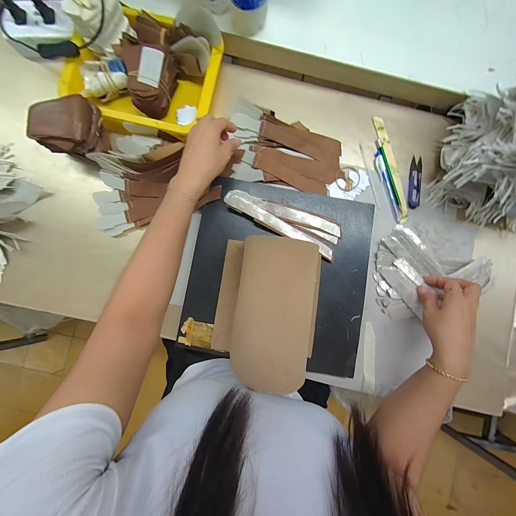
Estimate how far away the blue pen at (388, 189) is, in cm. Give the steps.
Opposite edges: (375, 153), (400, 221)
Real span across the view ≈ 13.5 cm
Span in the image = √((400 - 375)² + (221 - 153)²) = 72 px
Focal length ≈ 230 px
Depth = focal length · real span / span in the image = 230 · 13.5 / 72 = 43.1 cm
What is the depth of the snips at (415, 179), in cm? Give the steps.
Opposite edges: (415, 156), (411, 209)
Real span across the view ≈ 9.8 cm
Span in the image = √((415 - 411)² + (209 - 156)²) = 53 px
Depth = focal length · real span / span in the image = 230 · 9.8 / 53 = 42.5 cm
